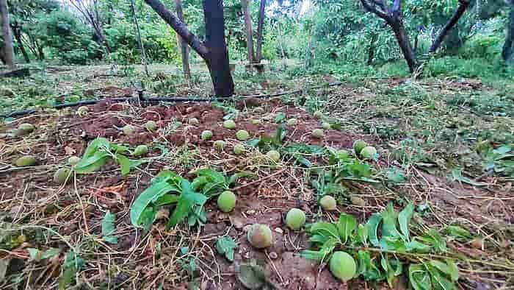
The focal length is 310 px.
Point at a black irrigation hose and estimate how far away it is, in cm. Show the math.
Pixel: (158, 99)
Edges: (0, 117), (338, 85)
Apparent size = sqrt((338 - 0)**2 + (117 - 85)**2) = 340 px
Real size ~ 242.9 cm
Distance from the camera = focal length * real size / apparent size = 310 * 242.9 / 340 = 221.5 cm
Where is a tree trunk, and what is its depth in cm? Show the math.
Pixel: (404, 44)
Edges: (395, 19), (415, 71)
Apparent size = sqrt((415 - 395)**2 + (71 - 19)**2) = 56 px
Real size ~ 74.9 cm
Distance from the camera = focal length * real size / apparent size = 310 * 74.9 / 56 = 414.6 cm
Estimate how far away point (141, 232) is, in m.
1.069
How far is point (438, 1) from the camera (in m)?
5.044
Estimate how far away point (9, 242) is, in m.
1.023
